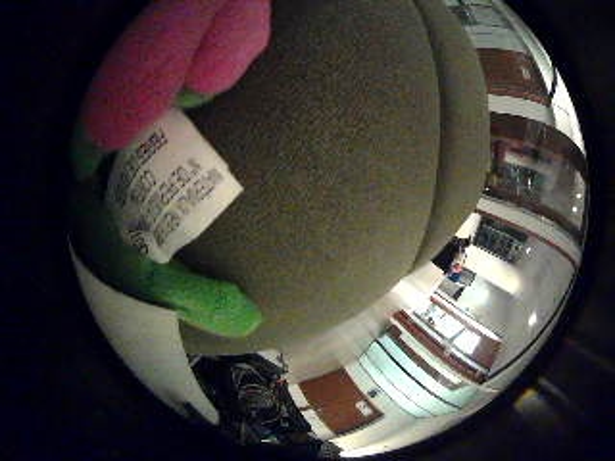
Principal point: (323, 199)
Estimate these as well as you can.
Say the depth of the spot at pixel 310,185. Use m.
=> Its depth is about 0.060 meters.
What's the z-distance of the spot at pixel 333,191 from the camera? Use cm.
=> The spot at pixel 333,191 sits about 6.6 centimeters away.
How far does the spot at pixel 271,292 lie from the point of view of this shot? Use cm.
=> 6.9 centimeters or so.
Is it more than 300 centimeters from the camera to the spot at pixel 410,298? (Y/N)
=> N.
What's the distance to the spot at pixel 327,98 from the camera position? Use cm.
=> Somewhere near 5.2 centimeters.
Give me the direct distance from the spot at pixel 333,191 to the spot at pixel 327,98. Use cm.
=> I get 4.0 centimeters.
